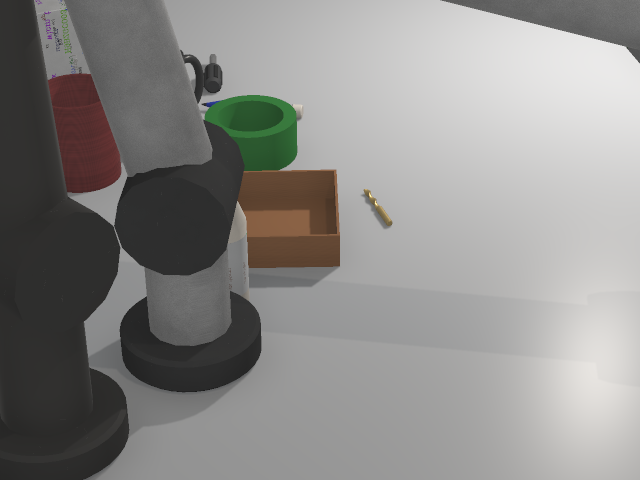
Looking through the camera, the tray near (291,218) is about 164cm away.
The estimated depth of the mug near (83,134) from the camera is 166cm.
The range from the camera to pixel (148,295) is 138cm.
